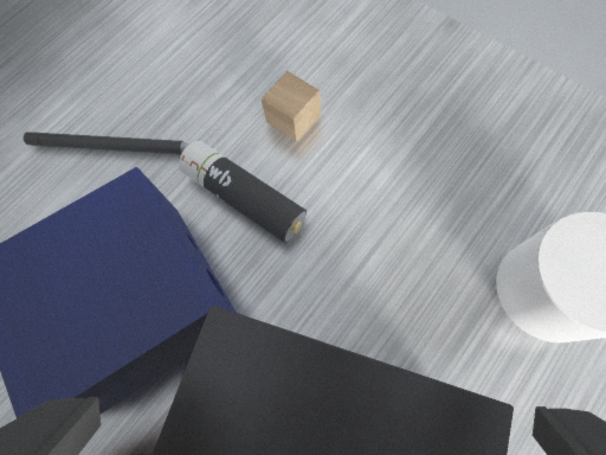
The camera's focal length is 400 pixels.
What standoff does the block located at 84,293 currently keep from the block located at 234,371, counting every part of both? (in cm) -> 0.6
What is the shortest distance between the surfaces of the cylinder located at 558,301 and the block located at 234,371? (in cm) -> 4.5
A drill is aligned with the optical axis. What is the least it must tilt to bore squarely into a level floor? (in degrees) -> 20
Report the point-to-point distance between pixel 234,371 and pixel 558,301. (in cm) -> 11.3
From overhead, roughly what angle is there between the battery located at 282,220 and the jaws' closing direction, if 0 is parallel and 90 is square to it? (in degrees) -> 35
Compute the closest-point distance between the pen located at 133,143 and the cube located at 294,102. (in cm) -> 3.7
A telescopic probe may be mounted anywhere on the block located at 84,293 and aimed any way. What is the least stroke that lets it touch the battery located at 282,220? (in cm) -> 1.6
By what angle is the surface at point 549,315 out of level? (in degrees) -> 90
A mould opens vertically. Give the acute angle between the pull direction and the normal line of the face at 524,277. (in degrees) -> 90
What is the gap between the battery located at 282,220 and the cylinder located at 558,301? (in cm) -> 9.1
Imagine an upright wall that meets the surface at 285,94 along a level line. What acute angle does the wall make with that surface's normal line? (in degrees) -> 0
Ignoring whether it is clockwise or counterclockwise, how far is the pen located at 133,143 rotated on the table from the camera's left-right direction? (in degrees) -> 6
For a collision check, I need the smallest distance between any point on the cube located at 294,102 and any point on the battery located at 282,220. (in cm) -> 3.1
